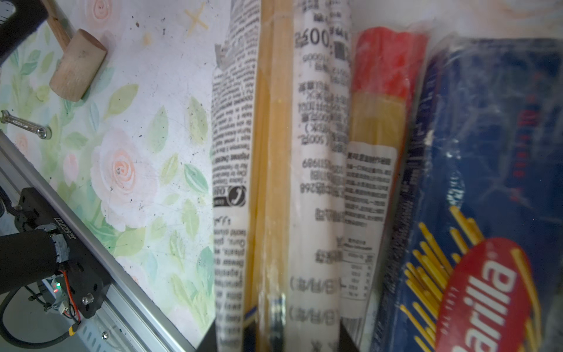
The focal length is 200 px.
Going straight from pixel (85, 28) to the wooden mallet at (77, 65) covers 5.9 centimetres.
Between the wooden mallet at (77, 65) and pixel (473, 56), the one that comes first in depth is pixel (473, 56).
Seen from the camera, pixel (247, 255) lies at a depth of 7.0 centimetres.
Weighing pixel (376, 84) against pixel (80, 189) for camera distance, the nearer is pixel (376, 84).
